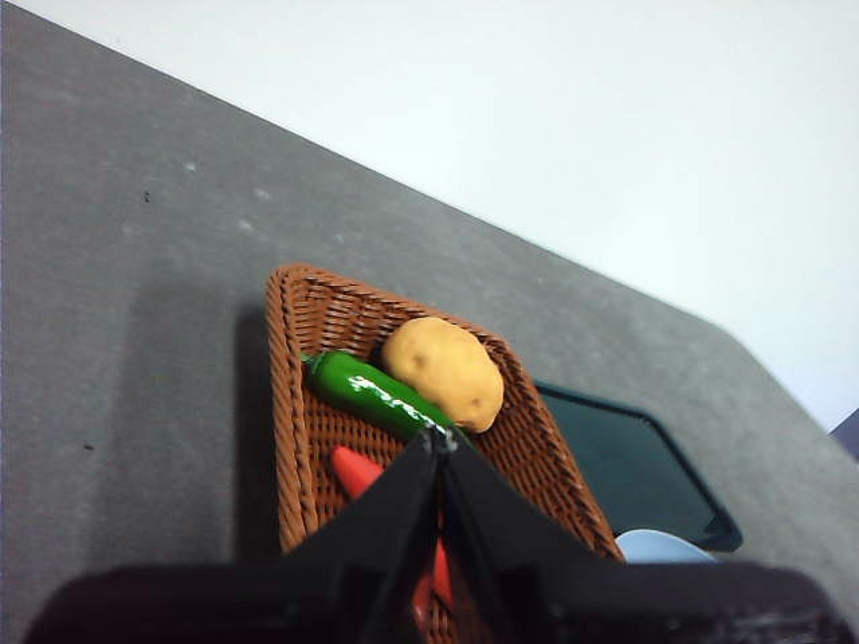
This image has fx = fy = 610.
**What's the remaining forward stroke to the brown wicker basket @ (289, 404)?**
5.6 in.

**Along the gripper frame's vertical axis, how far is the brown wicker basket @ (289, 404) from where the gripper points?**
Down 2.6 in.

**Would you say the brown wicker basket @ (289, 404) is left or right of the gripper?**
Left.

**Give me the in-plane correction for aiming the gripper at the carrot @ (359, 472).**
Left 1.6 in, down 4.4 in.

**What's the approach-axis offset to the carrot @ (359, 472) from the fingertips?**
6.1 in.

